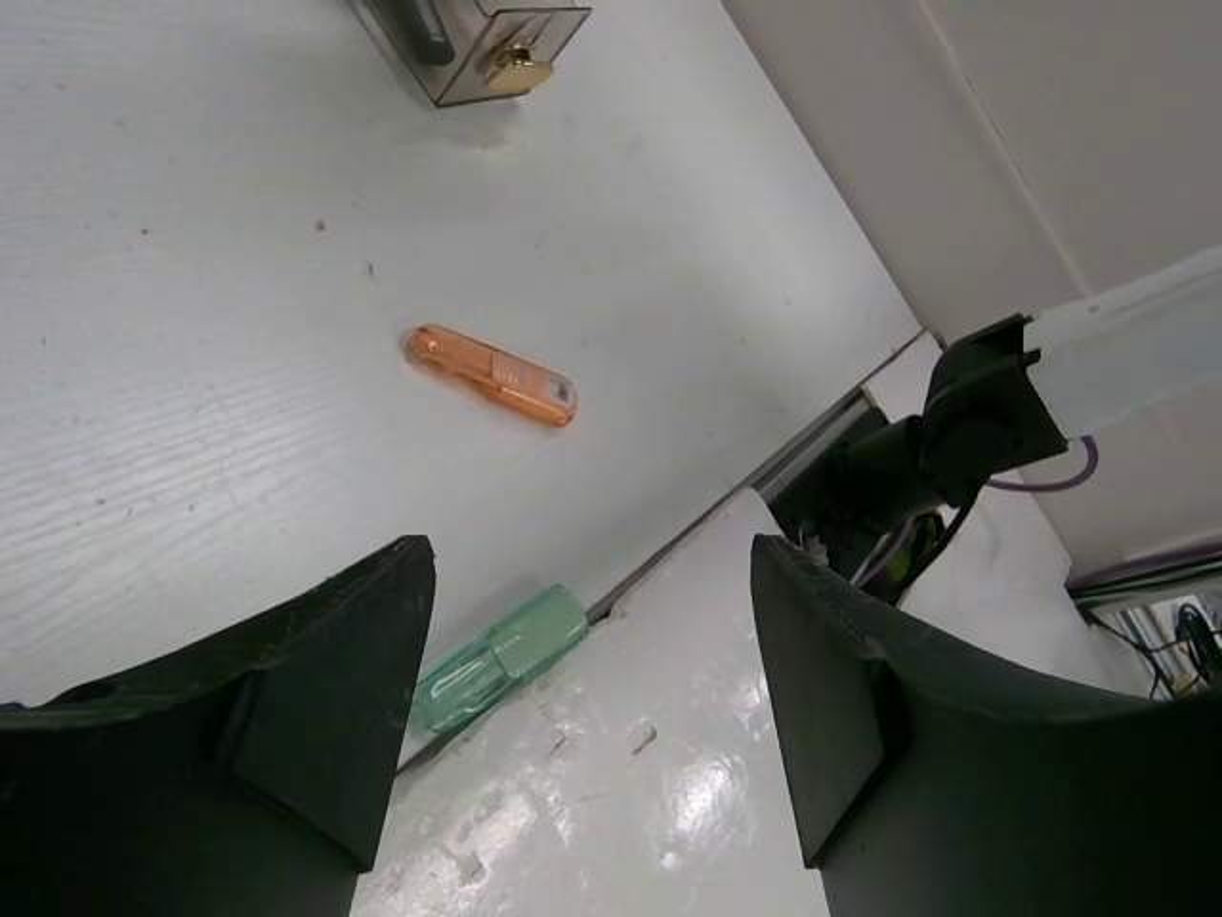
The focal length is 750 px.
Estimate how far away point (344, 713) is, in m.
0.10
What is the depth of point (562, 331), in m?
0.40
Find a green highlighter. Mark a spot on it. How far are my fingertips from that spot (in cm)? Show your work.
Where the fingertips would meet: at (586, 551), depth ≈ 14.9 cm
Green highlighter: at (541, 629), depth ≈ 30.4 cm
Forward = object depth - fingertip depth = 30.4 - 14.9 = 15.5 cm
Right of the fingertips ≈ -2.5 cm
Down from the fingertips ≈ 4.9 cm
Total distance = sqrt(forward^2 + right^2 + down^2) = sqrt(15.5^2 + (-2.5)^2 + 4.9^2) = 16.4 cm
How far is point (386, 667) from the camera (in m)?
0.12
